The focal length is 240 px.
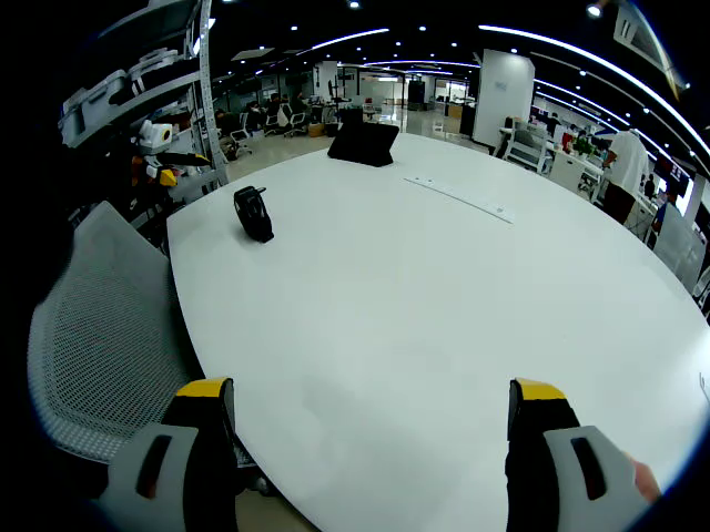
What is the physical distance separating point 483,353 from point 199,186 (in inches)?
51.01

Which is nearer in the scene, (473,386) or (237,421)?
(237,421)

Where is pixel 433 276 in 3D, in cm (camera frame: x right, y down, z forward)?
(9.8, 0.6, 32.6)

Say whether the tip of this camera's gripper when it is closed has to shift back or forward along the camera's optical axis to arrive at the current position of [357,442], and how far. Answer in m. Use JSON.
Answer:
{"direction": "forward", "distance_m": 0.048}

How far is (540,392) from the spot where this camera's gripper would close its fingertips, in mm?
93

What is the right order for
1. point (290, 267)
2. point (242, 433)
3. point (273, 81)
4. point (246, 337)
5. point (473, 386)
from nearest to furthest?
point (242, 433) → point (473, 386) → point (246, 337) → point (290, 267) → point (273, 81)

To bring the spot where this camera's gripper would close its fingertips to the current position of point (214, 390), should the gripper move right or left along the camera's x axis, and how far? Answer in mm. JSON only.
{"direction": "left", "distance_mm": 71}

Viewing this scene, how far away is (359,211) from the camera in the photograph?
460 millimetres

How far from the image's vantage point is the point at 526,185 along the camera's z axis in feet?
2.08

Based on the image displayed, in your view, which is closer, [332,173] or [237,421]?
[237,421]

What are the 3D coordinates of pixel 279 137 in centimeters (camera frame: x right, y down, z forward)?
(-192.5, -303.6, 445.7)

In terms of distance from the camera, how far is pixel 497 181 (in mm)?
631

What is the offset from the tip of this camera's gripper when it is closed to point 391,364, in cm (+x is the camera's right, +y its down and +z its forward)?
(2.4, 3.5, 10.8)

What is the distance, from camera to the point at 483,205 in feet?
1.62

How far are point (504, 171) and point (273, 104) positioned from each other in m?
5.65

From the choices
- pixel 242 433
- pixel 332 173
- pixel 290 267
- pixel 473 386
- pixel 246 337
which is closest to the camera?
pixel 242 433

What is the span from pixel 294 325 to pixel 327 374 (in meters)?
0.08

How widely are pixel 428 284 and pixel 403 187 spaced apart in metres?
0.32

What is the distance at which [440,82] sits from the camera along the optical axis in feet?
15.07

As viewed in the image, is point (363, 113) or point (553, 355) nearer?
point (553, 355)

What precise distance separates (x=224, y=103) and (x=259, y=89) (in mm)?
963

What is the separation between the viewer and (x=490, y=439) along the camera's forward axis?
6.42 inches

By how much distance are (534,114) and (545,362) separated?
21.316ft

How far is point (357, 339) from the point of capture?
25.5 centimetres

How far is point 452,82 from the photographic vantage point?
4416 mm

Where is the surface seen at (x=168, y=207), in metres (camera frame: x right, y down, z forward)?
(-0.961, -0.316, 0.824)

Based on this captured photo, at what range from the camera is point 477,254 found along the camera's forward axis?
362mm
